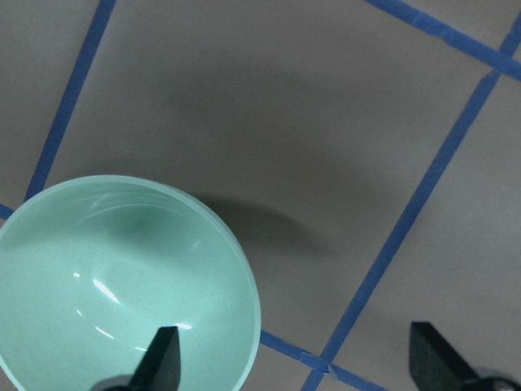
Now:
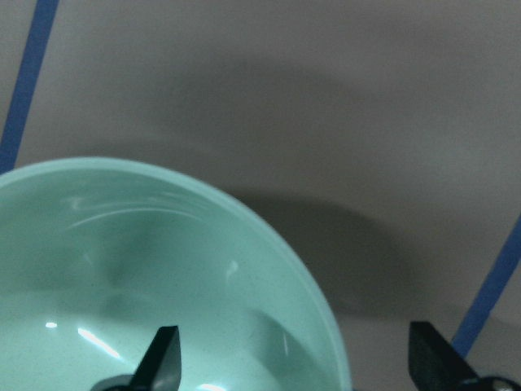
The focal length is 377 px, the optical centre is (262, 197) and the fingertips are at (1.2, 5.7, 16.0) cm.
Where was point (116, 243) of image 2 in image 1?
[120, 226]
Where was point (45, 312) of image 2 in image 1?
[70, 270]
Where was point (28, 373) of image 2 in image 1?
[55, 309]
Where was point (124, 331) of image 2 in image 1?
[123, 286]
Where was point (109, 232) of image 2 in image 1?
[116, 219]
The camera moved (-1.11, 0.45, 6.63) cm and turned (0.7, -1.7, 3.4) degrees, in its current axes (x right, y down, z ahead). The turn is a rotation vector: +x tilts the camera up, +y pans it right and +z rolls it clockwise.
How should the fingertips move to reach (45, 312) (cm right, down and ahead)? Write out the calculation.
Match in image 1: (70, 270)
Lens distortion: small
With the camera's turn undone = (70, 270) rotated by (-0.7, 1.7, -3.4) degrees = (88, 285)
Parallax in x = 88 - 45 = 43 px
Pixels from centre = 88 - 262 = -174 px
Depth = (focal length * move right - pixels from centre * move ahead) / parallax = (377 * (-1.11) - (-174) * 6.63) / 43 = (-418.47 - (-1153.62)) / 43 = 735.15 / 43 = 17.1 cm
Right of the camera = (x - centre x) * depth / focal length = (45 - 262) * 17.1 / 377 = -9.8 cm
Down from the camera = (y - centre y) * depth / focal length = (312 - 197) * 17.1 / 377 = 5.2 cm
From the fingertips = (right, down, depth) - fingertips = (-9.8, 5.2, 17.1) - (1.2, 5.7, 16.0) = (-11.0, -0.5, 1.1) cm
Is that point where the fingertips would close? no
